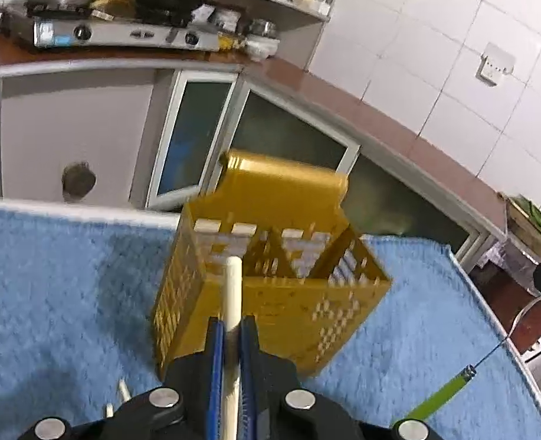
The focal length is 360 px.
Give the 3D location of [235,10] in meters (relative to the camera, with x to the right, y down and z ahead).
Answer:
(-0.150, -1.069, 1.640)

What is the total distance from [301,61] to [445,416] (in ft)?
5.85

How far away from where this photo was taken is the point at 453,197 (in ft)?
3.29

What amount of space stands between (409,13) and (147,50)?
1179 mm

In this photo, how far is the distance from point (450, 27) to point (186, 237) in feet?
5.40

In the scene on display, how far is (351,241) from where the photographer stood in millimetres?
308

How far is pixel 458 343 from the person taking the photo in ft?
1.49

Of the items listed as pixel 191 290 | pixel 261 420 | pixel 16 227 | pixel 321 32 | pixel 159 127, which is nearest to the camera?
pixel 261 420

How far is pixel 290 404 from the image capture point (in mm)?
70

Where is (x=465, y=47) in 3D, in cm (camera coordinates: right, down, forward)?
(87.4, -75.9, 131.2)

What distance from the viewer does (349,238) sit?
0.31 metres

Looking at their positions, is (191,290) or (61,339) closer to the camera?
(191,290)

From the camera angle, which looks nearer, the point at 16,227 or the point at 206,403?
the point at 206,403

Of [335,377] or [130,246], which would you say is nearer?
[335,377]

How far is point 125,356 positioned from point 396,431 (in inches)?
10.02

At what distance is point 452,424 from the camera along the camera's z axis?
33.0 cm

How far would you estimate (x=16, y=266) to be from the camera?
0.908 ft

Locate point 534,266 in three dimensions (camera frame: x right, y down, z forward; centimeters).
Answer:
(87.7, 13.5, 96.5)

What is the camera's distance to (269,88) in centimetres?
128.2

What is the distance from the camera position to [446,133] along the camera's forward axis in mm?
1485

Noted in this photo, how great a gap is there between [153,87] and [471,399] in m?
1.21

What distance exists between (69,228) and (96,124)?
2.732ft

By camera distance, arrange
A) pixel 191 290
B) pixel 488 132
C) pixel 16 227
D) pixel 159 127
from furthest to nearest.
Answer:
1. pixel 488 132
2. pixel 159 127
3. pixel 16 227
4. pixel 191 290
